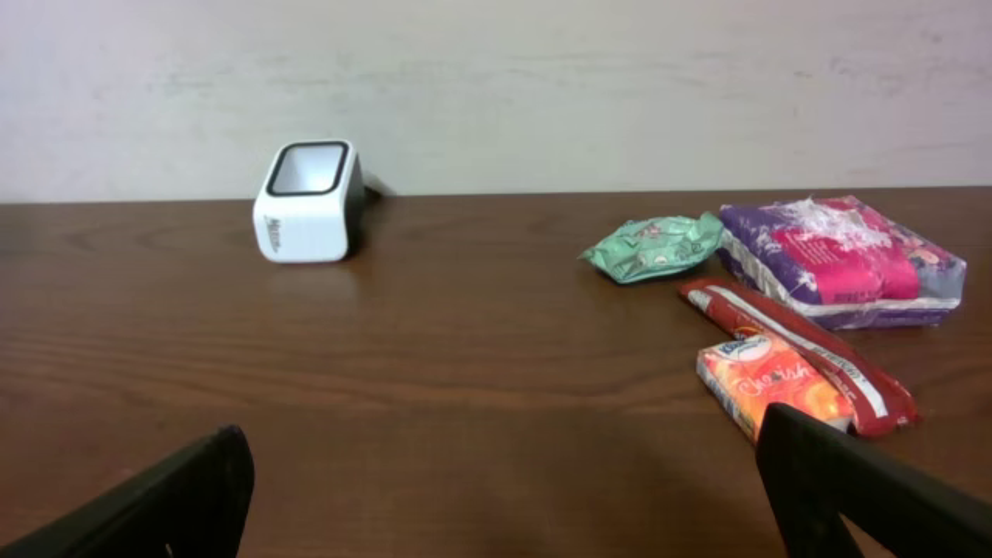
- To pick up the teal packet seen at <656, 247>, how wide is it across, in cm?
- 4.8 centimeters
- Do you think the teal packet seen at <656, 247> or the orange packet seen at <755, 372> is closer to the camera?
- the orange packet
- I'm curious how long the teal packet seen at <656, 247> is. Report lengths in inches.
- 4.3 inches
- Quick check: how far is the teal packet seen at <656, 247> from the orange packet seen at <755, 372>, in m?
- 0.150 meters
